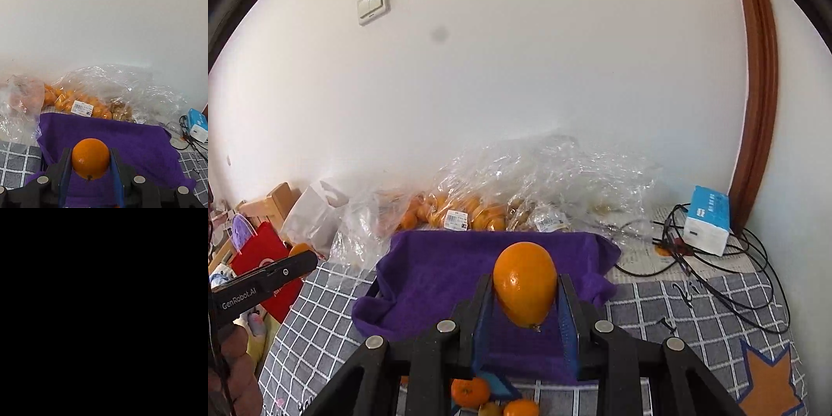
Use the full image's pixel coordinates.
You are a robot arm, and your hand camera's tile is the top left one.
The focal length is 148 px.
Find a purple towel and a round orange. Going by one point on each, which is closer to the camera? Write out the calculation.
Purple towel: at (143, 147), depth ≈ 37.5 cm
Round orange: at (90, 159), depth ≈ 10.0 cm
Comparison: 10.0 < 37.5
Closer: round orange
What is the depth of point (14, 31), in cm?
35.2
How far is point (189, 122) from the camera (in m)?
0.514
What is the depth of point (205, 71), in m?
0.465
